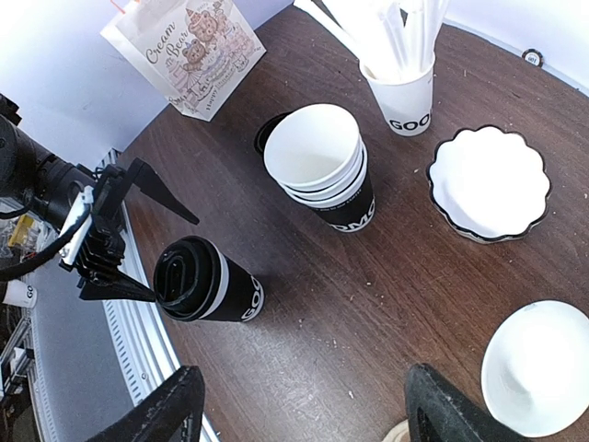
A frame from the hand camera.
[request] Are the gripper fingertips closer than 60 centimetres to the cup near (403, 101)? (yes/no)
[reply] Yes.
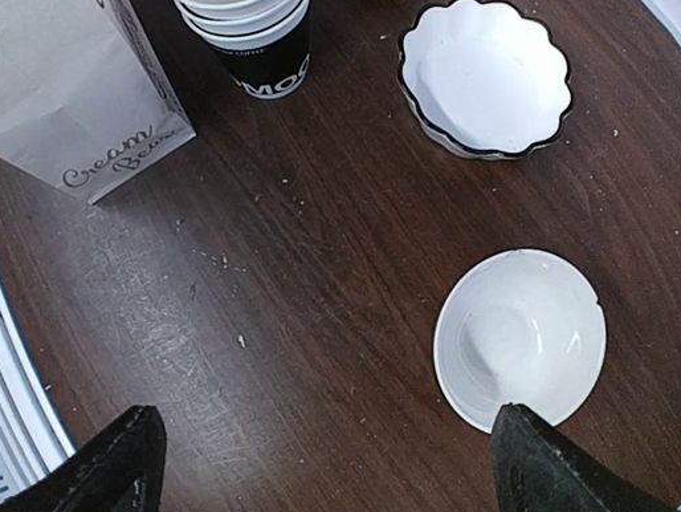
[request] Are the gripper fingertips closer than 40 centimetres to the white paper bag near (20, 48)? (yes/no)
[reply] Yes.
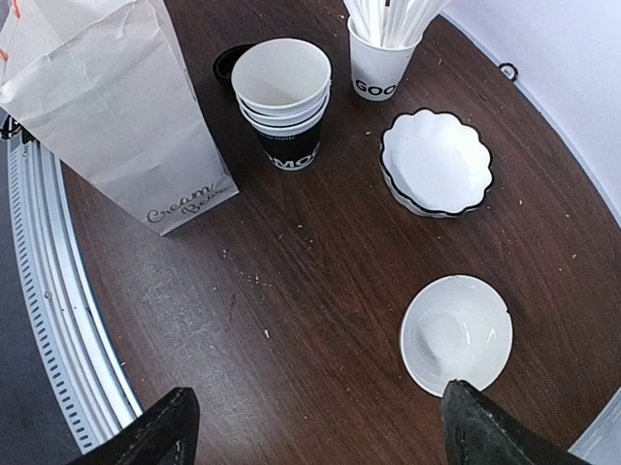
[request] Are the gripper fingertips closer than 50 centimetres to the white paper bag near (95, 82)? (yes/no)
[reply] Yes.
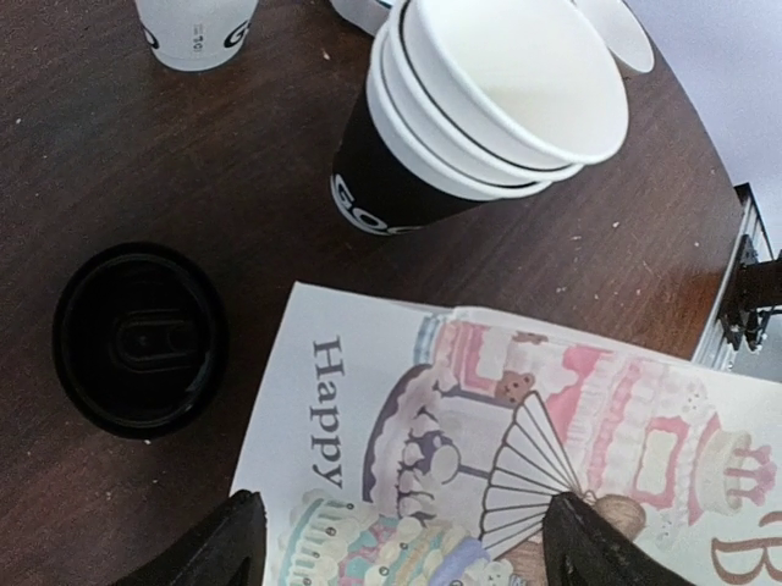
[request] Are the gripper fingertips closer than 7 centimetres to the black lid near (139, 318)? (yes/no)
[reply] No.
